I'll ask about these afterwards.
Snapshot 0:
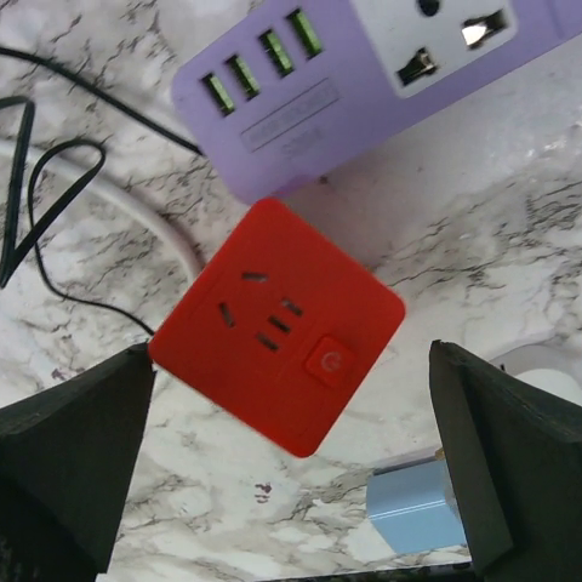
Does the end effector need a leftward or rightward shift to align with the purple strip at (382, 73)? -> Confirmed: right.
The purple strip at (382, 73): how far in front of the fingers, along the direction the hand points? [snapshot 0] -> The purple strip at (382, 73): 5.0 cm.
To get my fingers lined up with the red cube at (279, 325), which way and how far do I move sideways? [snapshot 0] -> Best guess: 0.4 cm left.
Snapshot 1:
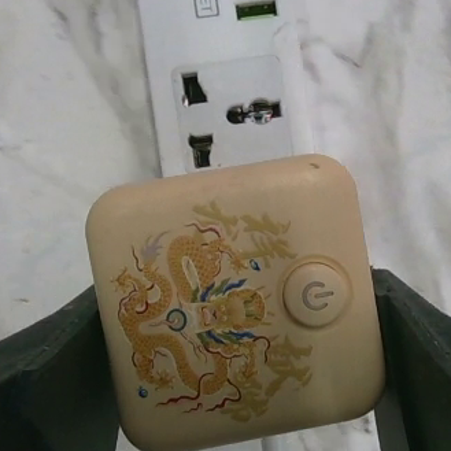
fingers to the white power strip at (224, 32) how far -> 10.2 cm away.
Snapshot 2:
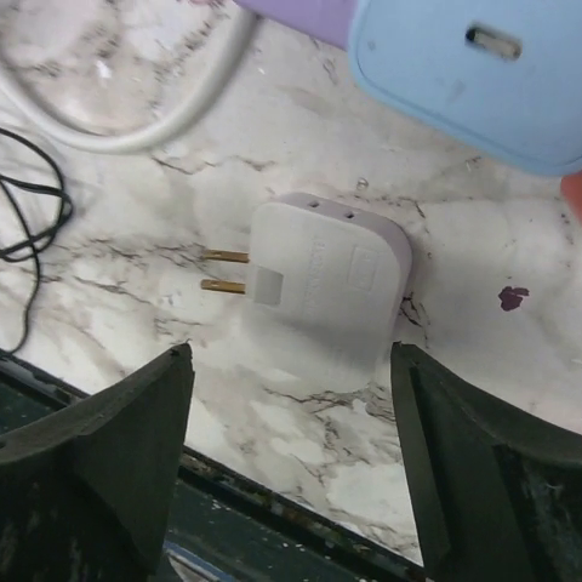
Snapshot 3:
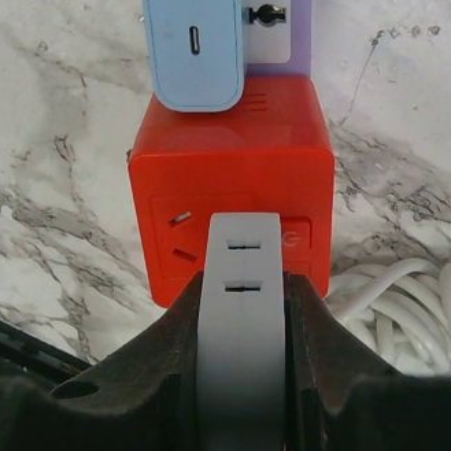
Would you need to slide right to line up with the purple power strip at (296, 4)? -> Yes.
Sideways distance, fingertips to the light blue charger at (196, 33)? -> Something like 1.8 cm left.
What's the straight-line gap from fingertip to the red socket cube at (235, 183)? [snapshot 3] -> 3.0 cm, roughly.
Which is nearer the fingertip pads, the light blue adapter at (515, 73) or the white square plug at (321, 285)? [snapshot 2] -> Closer one's the white square plug.
